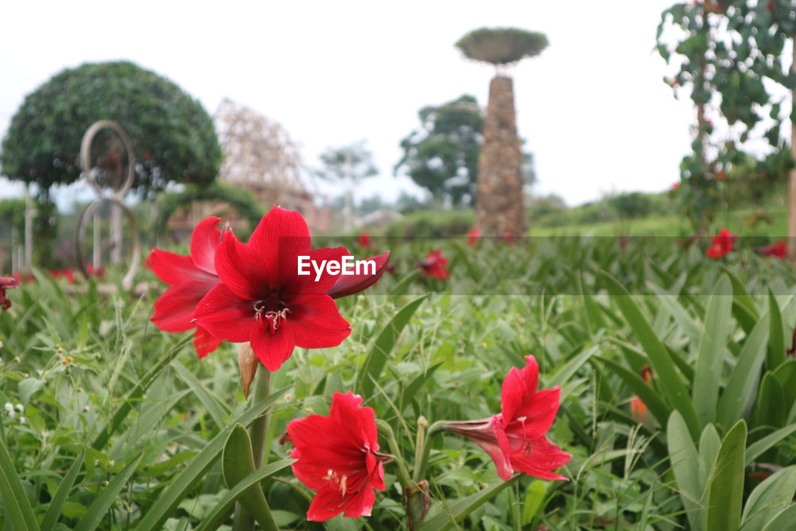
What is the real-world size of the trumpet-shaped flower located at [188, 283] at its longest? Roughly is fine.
13 centimetres
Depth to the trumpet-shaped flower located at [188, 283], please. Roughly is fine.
78 centimetres
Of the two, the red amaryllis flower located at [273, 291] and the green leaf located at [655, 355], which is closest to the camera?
The red amaryllis flower
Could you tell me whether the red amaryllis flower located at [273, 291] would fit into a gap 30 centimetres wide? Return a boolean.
True
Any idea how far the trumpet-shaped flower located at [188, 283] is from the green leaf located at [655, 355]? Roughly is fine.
55 centimetres
